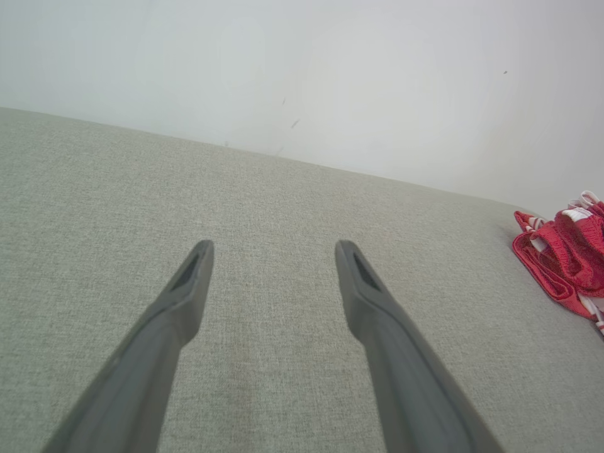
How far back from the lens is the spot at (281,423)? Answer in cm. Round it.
16 cm.
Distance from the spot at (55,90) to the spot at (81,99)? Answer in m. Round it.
0.04 m.
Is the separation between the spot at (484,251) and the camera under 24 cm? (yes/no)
No.
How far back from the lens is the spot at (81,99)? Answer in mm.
436 mm.
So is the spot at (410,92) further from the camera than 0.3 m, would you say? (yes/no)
Yes.
